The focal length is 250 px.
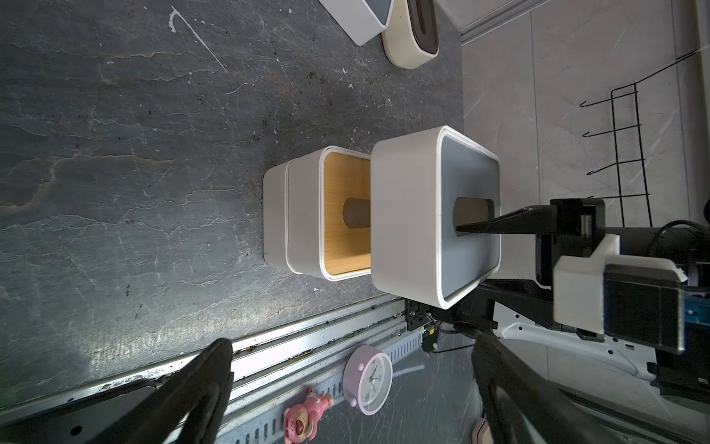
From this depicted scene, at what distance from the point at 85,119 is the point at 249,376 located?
289mm

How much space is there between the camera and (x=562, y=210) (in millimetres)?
204

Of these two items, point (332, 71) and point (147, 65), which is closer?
point (147, 65)

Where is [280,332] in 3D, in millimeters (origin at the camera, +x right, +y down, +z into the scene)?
(-97, 148, 324)

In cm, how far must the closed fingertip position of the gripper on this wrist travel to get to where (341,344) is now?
33.2

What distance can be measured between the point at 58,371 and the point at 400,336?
1.509ft

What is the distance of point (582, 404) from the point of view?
0.590 m

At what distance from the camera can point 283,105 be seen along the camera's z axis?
0.339 meters

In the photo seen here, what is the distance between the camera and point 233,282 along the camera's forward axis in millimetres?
286

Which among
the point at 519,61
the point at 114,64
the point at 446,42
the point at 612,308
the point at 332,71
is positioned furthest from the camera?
the point at 519,61

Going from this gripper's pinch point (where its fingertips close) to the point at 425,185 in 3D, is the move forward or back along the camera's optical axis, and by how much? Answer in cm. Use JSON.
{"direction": "forward", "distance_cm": 7.0}

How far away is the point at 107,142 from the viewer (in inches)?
8.60

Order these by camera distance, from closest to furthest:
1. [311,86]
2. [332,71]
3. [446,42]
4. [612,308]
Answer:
[612,308] → [311,86] → [332,71] → [446,42]

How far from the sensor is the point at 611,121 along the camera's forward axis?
602mm

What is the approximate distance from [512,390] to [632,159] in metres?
0.792

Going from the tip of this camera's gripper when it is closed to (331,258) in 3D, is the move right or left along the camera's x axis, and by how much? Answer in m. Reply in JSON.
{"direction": "left", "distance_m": 0.021}

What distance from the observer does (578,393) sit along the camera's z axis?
0.610 metres

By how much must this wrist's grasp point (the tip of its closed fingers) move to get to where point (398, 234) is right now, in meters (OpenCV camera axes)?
(0.032, -0.036, 0.085)

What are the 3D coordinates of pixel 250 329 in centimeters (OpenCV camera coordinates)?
(-12.4, 13.2, 29.7)

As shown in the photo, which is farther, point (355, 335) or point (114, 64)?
point (355, 335)

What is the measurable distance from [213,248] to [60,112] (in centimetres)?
15.7

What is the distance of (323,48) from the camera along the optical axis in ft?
1.281

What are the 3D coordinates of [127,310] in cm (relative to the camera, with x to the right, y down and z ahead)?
(-20.5, 8.3, 22.3)

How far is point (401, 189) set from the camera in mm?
178

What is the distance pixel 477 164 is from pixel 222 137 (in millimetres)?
272

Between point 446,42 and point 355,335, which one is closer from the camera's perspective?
point 355,335
